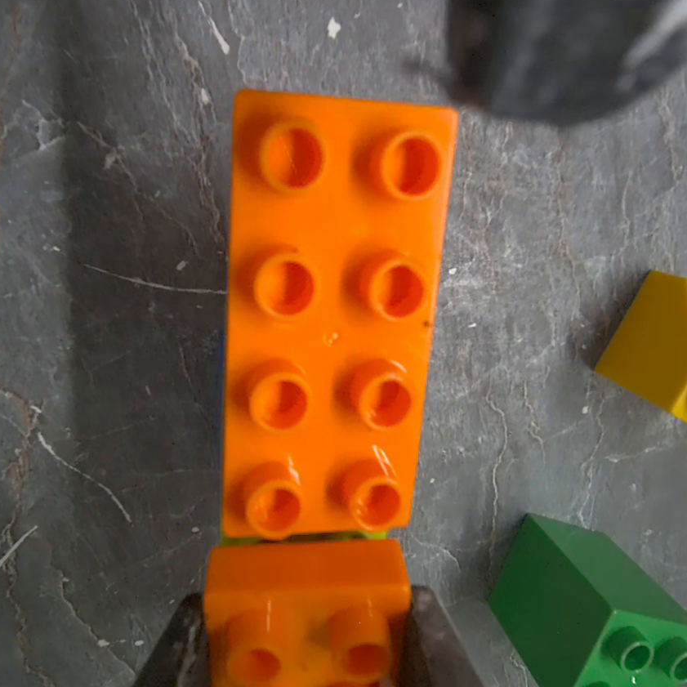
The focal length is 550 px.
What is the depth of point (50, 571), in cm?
14.5
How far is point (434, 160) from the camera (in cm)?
7.2
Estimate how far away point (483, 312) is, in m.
0.150
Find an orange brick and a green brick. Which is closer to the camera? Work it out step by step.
Orange brick: pixel (338, 165), depth: about 7.2 cm
Green brick: pixel (605, 638), depth: about 13.5 cm
Comparison: 7.2 < 13.5
Closer to the camera: orange brick
